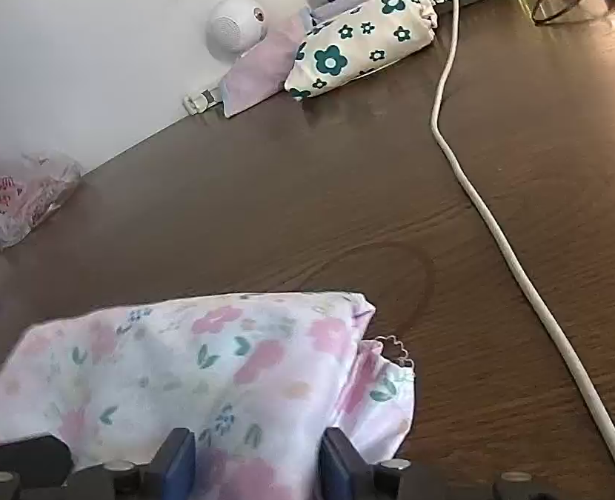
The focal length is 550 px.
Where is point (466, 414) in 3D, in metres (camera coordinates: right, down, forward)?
(0.052, 0.052, 0.170)

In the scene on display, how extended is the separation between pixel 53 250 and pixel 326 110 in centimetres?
37.9

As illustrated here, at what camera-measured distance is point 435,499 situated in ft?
0.270

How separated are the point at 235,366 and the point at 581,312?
0.120 metres

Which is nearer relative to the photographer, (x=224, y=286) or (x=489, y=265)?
(x=489, y=265)

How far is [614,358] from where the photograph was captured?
157 millimetres

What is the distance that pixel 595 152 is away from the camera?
248 millimetres

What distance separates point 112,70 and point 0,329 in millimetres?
546

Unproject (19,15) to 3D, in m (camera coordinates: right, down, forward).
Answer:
(-0.505, -0.441, 0.859)

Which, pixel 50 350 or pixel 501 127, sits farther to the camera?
pixel 501 127

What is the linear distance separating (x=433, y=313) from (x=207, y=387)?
10.7 cm

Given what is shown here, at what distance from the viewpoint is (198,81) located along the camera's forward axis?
87.5 cm

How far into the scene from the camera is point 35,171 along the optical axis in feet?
3.069

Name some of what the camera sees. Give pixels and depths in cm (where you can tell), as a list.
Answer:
- flowered pouch [361,45]: 51.3 cm
- folded floral garment [198,371]: 14.6 cm
- white cable [516,260]

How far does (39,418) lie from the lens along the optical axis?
17.1cm

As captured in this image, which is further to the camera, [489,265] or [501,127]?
[501,127]

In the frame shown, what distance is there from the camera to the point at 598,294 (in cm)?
18.1

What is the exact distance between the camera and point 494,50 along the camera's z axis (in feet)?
1.426
